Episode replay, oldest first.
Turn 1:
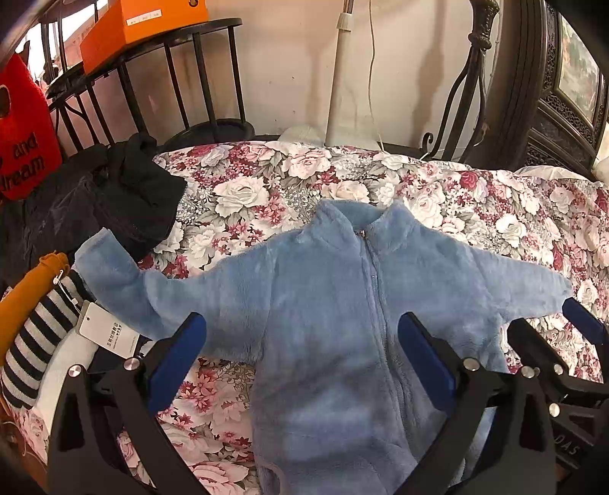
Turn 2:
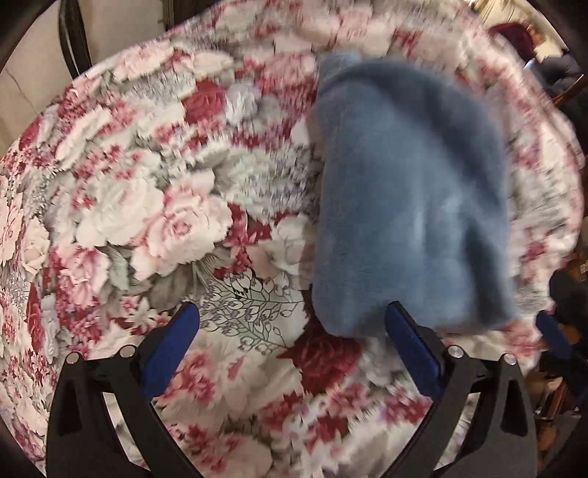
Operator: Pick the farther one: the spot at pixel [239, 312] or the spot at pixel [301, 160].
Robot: the spot at pixel [301, 160]
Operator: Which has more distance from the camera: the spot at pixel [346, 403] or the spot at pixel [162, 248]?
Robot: the spot at pixel [162, 248]
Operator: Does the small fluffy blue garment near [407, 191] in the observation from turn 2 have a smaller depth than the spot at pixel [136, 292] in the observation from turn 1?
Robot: yes
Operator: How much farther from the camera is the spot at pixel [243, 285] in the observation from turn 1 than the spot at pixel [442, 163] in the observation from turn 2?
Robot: 17.7 centimetres
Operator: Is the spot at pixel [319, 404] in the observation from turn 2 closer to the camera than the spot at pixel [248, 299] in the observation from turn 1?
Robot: yes
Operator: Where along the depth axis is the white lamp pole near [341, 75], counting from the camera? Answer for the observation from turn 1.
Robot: 48.5 centimetres
